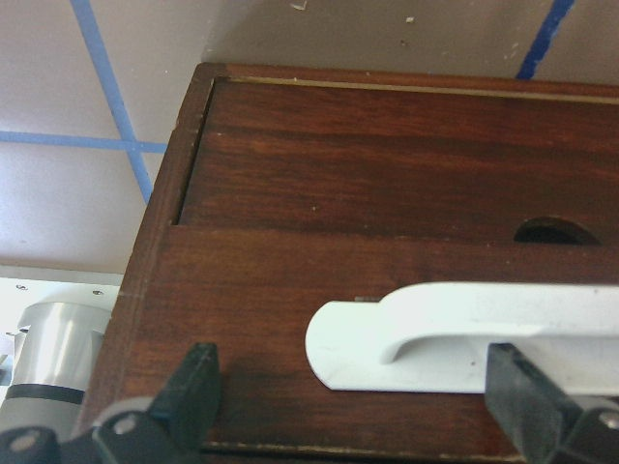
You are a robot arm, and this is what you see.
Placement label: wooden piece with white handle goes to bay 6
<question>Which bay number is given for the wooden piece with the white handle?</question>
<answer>Bay 6</answer>
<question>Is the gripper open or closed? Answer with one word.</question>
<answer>Open</answer>
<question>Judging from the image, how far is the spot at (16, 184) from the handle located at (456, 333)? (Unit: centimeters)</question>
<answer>35.7 cm</answer>
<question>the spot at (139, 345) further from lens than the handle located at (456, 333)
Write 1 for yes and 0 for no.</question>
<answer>1</answer>
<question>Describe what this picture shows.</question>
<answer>A robot gripper is positioned over a dark brown wooden box-like object with a white handle on it, above a pale surface marked with blue lines.</answer>
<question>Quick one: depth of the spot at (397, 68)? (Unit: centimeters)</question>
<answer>25.2 cm</answer>
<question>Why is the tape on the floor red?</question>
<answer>The tape on the floor is blue, not red.</answer>
